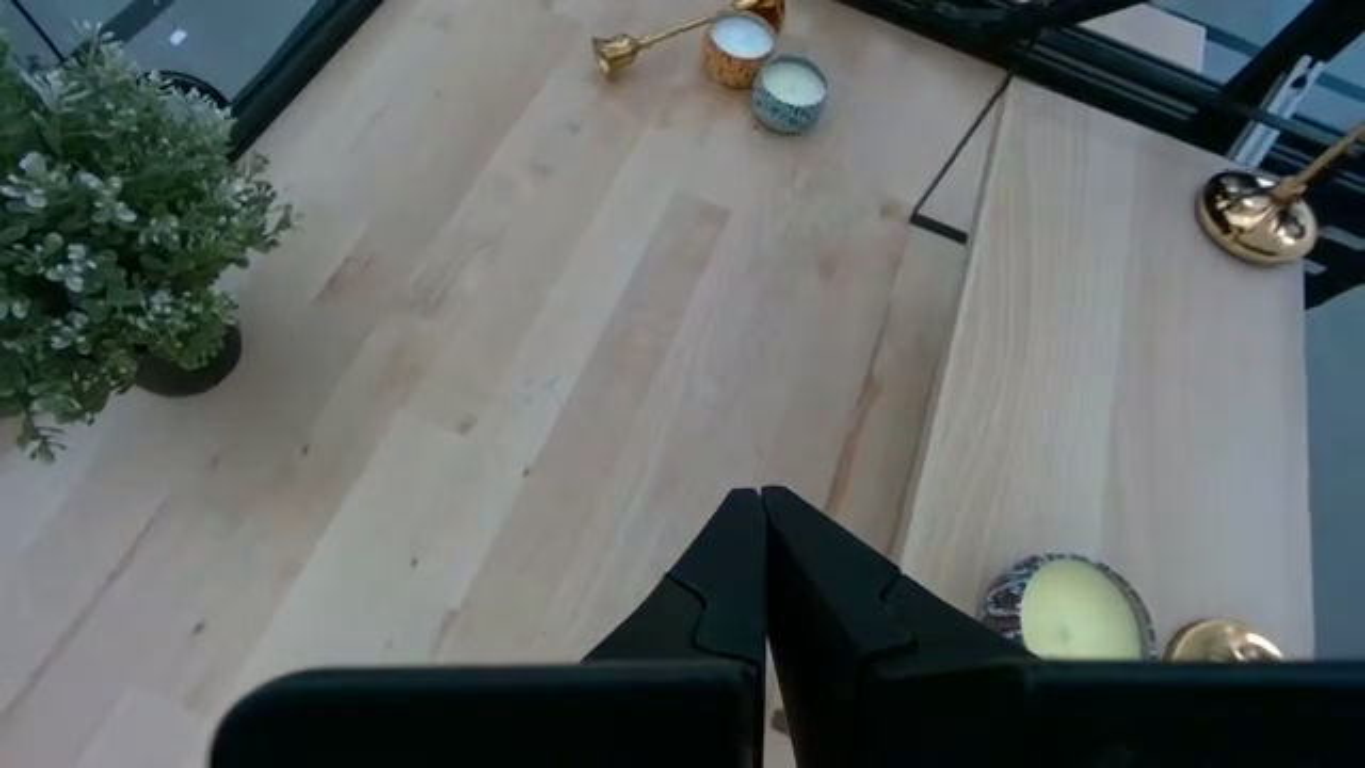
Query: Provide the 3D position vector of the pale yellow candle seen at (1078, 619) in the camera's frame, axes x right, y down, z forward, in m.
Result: [0.155, 0.091, 0.271]
